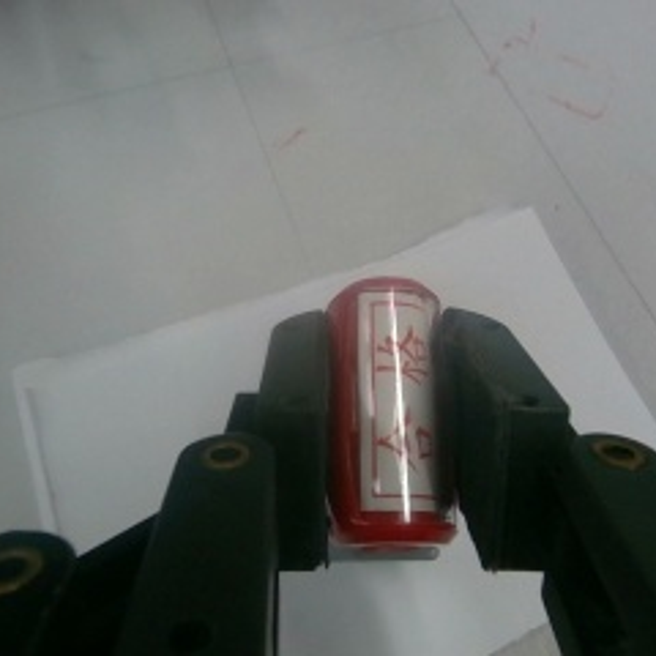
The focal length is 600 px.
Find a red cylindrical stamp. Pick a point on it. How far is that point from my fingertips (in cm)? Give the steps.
Where the fingertips would meet: pixel (379, 361), depth: about 11.2 cm
Red cylindrical stamp: pixel (392, 496), depth: about 8.3 cm
Ahead = object depth - fingertip depth = 8.3 - 11.2 = -2.9 cm
Right of the fingertips: about 0.0 cm
Down from the fingertips: about 1.7 cm
Distance = sqrt(ahead^2 + right^2 + down^2) = sqrt((-2.9)^2 + 0.0^2 + 1.7^2) = 3.4 cm
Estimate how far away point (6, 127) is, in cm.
20.1
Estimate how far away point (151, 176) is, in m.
0.194
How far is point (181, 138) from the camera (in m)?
0.201
